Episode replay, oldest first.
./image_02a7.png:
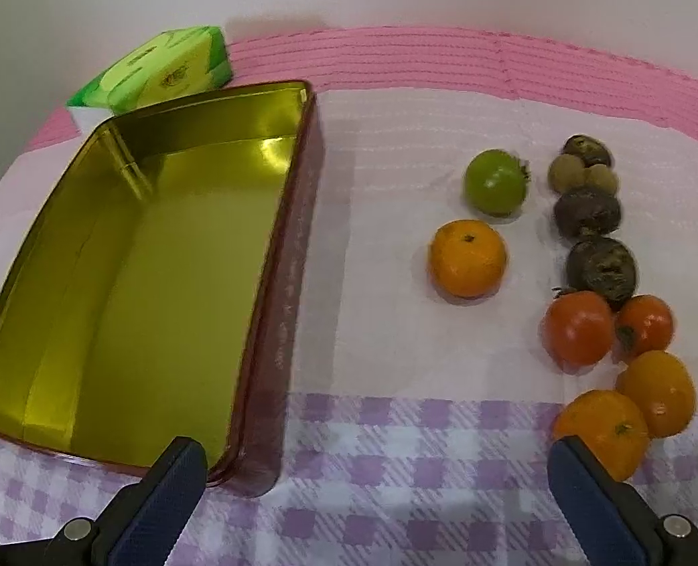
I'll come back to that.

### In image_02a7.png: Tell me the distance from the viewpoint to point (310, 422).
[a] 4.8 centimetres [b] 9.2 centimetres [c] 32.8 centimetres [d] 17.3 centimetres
[d]

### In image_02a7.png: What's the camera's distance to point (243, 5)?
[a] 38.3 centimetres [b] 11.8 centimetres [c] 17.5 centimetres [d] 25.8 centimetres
[a]

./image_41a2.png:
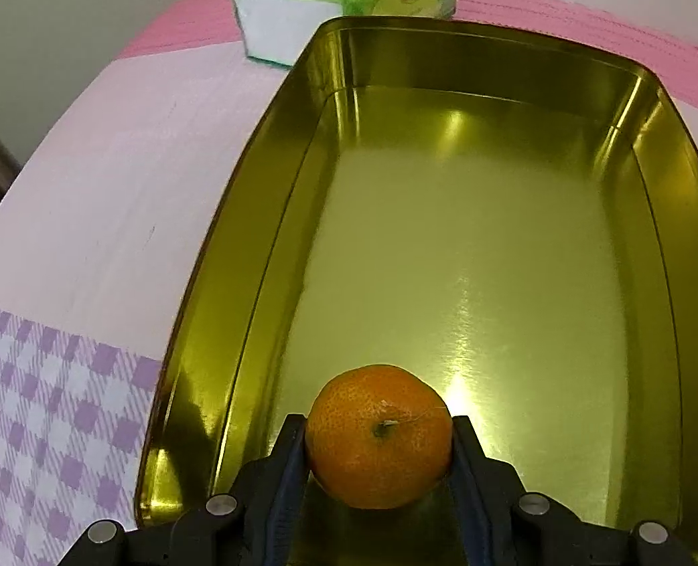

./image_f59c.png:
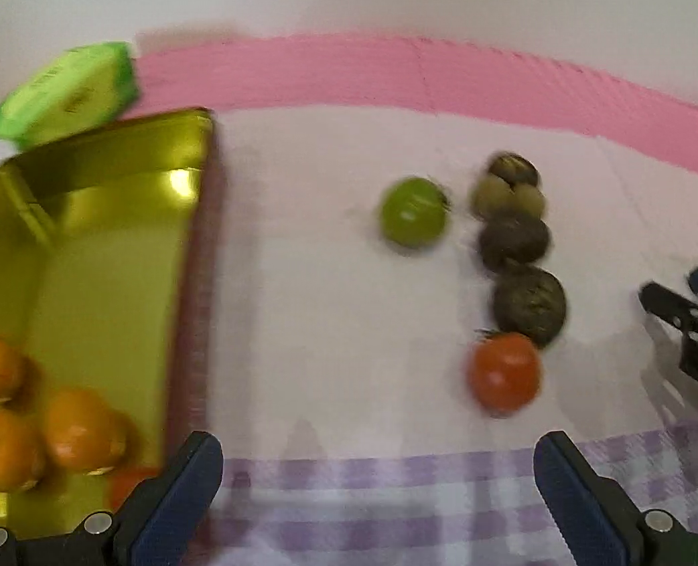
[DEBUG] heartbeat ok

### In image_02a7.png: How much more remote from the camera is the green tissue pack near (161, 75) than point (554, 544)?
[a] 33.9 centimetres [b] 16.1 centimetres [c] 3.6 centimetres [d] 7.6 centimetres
[b]

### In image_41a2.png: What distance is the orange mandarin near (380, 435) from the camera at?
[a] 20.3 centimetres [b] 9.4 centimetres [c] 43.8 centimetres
[b]

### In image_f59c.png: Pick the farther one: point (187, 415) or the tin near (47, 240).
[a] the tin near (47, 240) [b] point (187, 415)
[a]

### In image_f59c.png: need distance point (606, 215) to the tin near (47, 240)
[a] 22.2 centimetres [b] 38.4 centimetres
[b]

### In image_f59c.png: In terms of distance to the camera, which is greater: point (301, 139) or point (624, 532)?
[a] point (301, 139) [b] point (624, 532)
[a]

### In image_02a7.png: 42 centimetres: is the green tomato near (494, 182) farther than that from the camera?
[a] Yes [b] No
[b]

